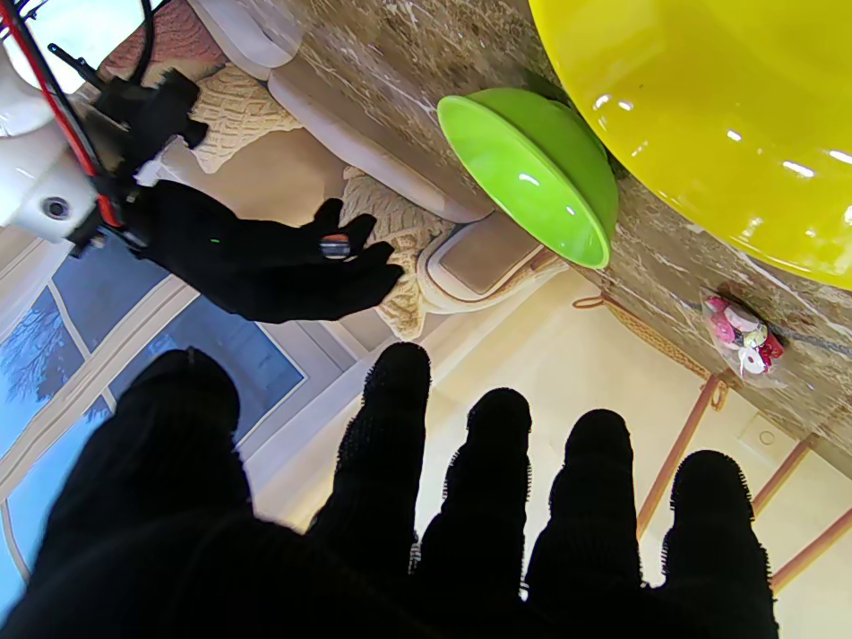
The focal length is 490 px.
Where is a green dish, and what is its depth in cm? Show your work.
Pixel: (528, 149)
Endpoints: (476, 92), (609, 240)
Apparent size = sqrt((609 - 476)**2 + (240 - 92)**2) = 199 px
True size ~ 11.0 cm
Distance from the camera = focal length * true size / apparent size = 490 * 11.0 / 199 = 27.1 cm
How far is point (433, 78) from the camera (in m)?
0.406
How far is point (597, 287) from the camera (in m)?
0.600
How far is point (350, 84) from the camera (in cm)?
63.1
